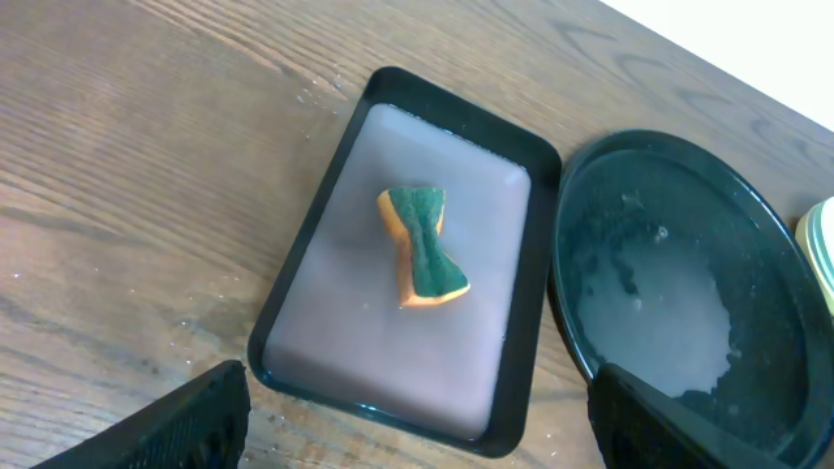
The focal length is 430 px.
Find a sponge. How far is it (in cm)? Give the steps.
Position in the image: (433, 282)
Edges: (411, 188), (437, 304)
Apparent span = √((437 - 411)² + (304 - 188)²) = 119 px
Real span ≈ 8.9 cm
Depth = focal length × real span / apparent span = 430 × 8.9 / 119 = 32.2 cm
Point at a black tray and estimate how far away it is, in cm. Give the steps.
Position in the image: (398, 89)
Edges: (375, 420), (474, 105)
Apparent span = √((474 - 375)² + (420 - 105)²) = 330 px
Real span ≈ 26.5 cm
Depth = focal length × real span / apparent span = 430 × 26.5 / 330 = 34.5 cm
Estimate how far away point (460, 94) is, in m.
0.424
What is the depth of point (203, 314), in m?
0.274
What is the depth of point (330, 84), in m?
0.375
